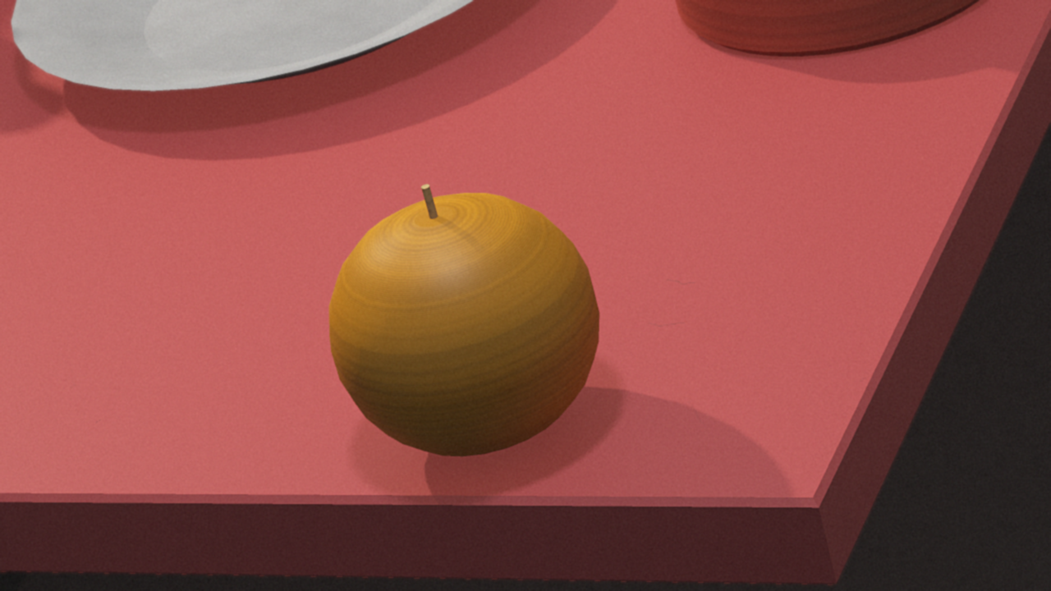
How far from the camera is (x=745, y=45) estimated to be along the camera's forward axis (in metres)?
1.272

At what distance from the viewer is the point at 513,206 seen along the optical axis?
1074 millimetres

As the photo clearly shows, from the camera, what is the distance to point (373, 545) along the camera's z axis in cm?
109.3

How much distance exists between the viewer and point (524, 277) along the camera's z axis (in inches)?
41.39

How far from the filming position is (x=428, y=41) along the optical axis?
1.350m

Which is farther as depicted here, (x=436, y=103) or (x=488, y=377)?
(x=436, y=103)

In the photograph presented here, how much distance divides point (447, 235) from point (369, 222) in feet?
0.595

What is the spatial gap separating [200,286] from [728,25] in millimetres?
205

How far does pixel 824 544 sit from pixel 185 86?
1.228 feet

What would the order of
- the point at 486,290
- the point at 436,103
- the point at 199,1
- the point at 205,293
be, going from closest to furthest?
the point at 486,290
the point at 205,293
the point at 436,103
the point at 199,1

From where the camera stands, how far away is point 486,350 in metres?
1.046

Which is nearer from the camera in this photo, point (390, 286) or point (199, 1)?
point (390, 286)

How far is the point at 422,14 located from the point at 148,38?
116mm

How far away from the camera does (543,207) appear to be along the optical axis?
3.990 ft

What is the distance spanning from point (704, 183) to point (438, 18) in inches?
6.01

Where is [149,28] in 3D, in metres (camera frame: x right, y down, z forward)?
(-0.144, -0.102, 1.410)

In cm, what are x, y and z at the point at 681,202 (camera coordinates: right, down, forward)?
(5.1, -3.0, 119.7)

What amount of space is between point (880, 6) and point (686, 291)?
15.9 cm

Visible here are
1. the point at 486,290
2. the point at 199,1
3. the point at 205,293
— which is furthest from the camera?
the point at 199,1

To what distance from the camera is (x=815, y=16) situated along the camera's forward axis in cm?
125.3

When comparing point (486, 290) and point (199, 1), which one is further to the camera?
point (199, 1)

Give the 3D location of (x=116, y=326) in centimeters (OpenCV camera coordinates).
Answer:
(-13.5, 1.0, 121.4)

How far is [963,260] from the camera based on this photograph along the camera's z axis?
45.40 inches
